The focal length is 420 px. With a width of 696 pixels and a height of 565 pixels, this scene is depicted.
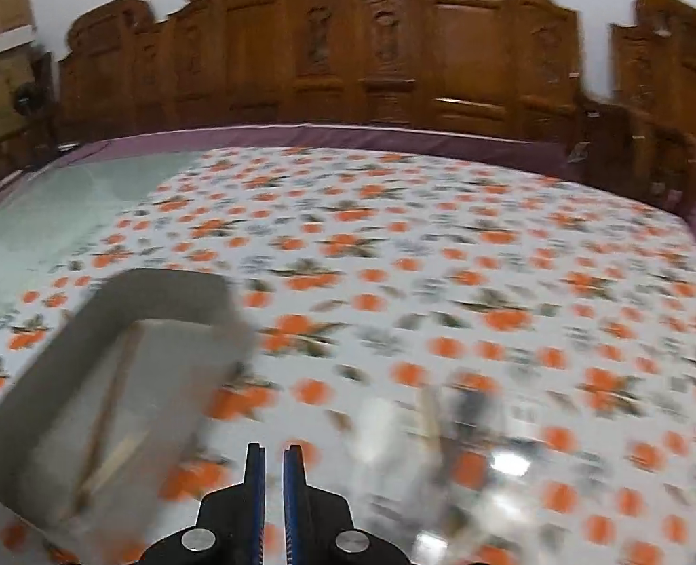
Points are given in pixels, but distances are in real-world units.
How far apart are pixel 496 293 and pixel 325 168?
1.145 ft

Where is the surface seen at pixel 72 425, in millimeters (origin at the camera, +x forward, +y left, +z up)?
(239, 196, -98)

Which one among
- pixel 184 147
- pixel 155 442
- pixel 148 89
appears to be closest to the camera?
pixel 155 442

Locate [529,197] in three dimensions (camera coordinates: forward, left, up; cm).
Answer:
(53.7, -25.4, 12.5)

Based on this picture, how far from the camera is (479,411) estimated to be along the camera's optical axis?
10.08 inches

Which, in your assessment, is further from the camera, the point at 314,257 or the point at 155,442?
the point at 314,257

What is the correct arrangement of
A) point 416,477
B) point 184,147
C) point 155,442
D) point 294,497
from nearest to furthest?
point 294,497
point 155,442
point 416,477
point 184,147

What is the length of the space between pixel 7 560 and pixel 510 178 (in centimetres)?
71.4

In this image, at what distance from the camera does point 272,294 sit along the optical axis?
1.178 feet

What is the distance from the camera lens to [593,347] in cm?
30.4

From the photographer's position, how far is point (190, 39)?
129.5 cm

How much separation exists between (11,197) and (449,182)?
36.34 inches

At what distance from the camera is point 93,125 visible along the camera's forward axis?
1.541 meters

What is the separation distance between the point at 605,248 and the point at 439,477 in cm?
37.2

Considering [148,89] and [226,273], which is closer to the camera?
[226,273]

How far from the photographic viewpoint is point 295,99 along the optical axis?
1.289 m

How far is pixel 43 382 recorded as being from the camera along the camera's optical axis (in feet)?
0.758

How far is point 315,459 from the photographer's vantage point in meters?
0.229

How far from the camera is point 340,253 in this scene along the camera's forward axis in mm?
411

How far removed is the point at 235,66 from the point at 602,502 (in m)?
1.511

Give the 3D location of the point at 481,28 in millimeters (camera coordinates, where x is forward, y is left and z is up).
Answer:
(1046, -428, 770)

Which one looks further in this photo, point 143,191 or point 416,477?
point 143,191

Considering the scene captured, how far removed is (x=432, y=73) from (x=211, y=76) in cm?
76.1
